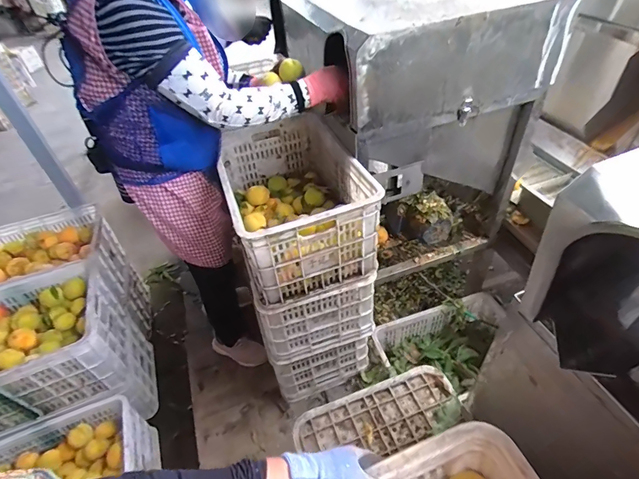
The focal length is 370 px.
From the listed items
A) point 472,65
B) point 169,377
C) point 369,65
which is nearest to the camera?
point 369,65

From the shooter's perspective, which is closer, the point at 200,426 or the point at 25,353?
the point at 25,353

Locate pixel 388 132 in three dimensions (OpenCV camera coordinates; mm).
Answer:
(184, -286, 981)

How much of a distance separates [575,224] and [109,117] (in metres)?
0.89

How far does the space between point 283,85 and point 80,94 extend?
1.429ft

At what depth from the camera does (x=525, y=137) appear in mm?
1170

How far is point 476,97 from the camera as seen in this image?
1002 millimetres

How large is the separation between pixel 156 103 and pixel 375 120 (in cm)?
52.0

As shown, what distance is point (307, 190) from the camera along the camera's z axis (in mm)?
1220

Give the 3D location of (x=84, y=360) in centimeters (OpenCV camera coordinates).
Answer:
(-66.4, 34.3, 103.3)

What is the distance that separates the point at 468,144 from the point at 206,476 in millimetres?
1105

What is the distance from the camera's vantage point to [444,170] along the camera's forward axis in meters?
1.20

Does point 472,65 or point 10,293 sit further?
point 10,293

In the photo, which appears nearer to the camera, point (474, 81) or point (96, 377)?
point (474, 81)

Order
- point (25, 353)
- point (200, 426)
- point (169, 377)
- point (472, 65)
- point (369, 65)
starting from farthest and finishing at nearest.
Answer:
point (169, 377), point (200, 426), point (25, 353), point (472, 65), point (369, 65)

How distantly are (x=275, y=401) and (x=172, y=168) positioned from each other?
896mm

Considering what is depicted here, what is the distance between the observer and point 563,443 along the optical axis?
710mm

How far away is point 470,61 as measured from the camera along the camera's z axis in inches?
36.36

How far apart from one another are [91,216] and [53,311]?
0.42 metres

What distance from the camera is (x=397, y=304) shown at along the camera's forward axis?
1.84 m

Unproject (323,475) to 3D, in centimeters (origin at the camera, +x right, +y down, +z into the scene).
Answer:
(0.4, 23.8, 36.9)

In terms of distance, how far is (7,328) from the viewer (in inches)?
41.53

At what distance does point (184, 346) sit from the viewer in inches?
68.21
